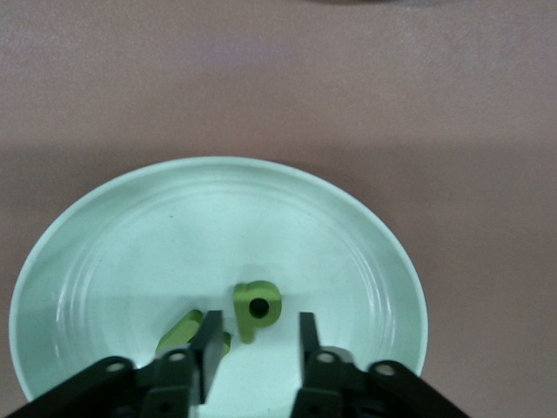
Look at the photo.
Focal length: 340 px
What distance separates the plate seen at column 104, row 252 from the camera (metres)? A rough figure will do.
around 0.16 m
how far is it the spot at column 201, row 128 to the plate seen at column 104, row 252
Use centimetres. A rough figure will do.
around 8 cm
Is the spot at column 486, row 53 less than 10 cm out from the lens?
no
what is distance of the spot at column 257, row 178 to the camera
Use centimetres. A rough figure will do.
around 15 cm
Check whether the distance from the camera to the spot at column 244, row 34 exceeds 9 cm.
yes
